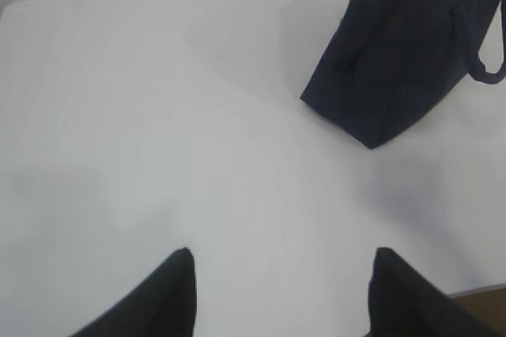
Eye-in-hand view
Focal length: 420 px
How far above or below the gripper's pointing line is the bag at (409, 35) in the wrist camera image?
=> up by 4 centimetres
Is the gripper going to be short of the handle at (463, 35) even after moving 47 centimetres in the direction it points?
=> no
Checking alignment with the handle at (463, 35): does the arm go left or right?
=> right
left shift needed to align gripper with the bag at (409, 35)?
=> no
